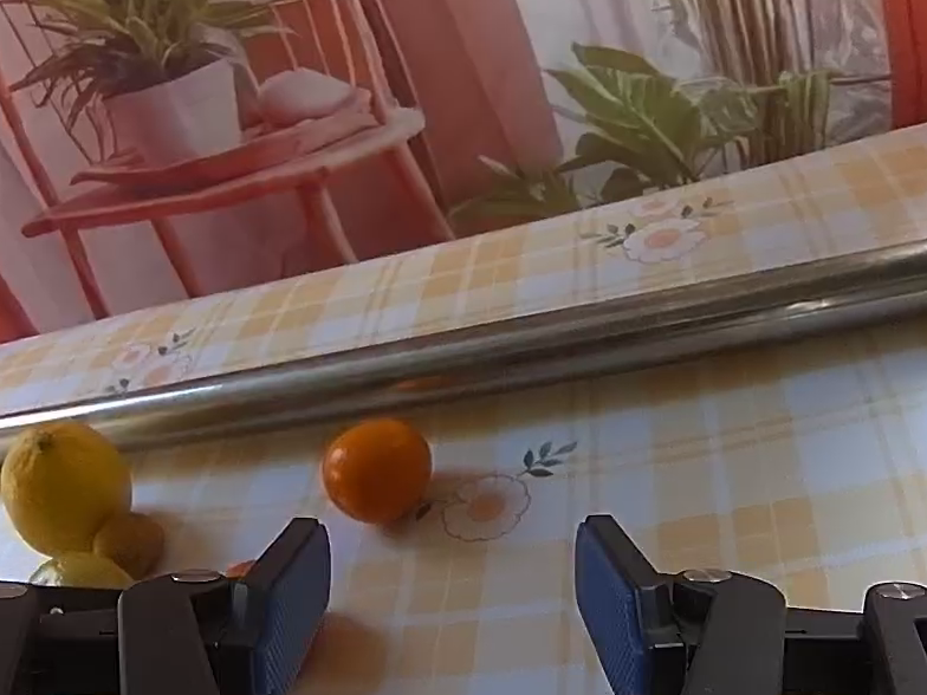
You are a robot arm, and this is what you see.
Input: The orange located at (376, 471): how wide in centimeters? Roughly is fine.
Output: 4
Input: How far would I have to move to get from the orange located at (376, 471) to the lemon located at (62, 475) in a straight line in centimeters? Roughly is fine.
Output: 13
